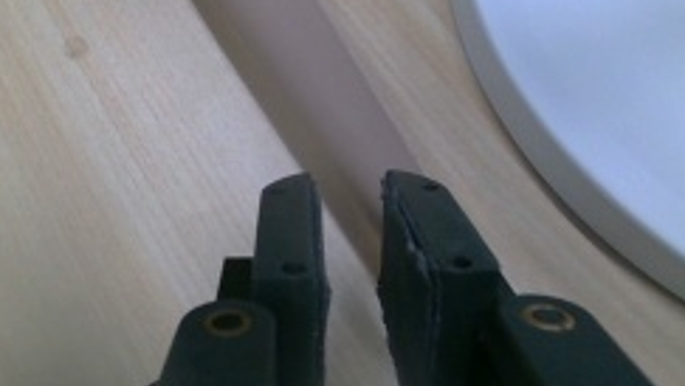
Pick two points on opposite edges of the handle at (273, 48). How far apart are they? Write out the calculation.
Actual span ≈ 2.7 cm
Endpoints: (237, 70), (326, 16)
Apparent span = √((326 − 237)² + (70 − 16)²) = 104 px
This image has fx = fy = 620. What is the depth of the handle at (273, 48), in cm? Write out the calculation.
Depth = focal length × actual span / apparent span = 620 × 2.7 / 104 = 16.1 cm
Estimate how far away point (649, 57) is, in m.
0.142
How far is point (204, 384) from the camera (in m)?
0.060
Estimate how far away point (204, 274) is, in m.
0.129
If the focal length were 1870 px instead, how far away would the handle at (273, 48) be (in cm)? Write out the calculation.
Depth = focal length × actual span / apparent span = 1870 × 2.7 / 104 = 48.5 cm
